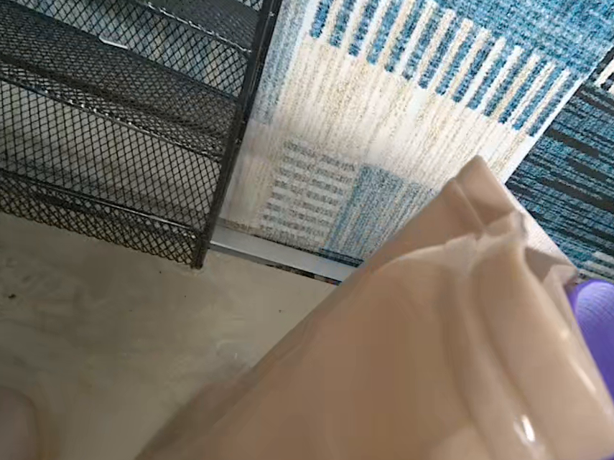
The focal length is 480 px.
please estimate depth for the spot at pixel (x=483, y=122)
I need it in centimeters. About 38.0 centimeters.
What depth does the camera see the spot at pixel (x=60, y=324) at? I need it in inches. About 15.0 inches.
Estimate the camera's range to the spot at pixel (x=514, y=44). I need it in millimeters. About 334 millimeters.
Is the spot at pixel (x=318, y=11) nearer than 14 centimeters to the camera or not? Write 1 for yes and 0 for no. 0
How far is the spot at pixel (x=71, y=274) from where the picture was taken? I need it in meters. About 0.409 meters.
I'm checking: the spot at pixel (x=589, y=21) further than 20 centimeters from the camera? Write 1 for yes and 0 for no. 1
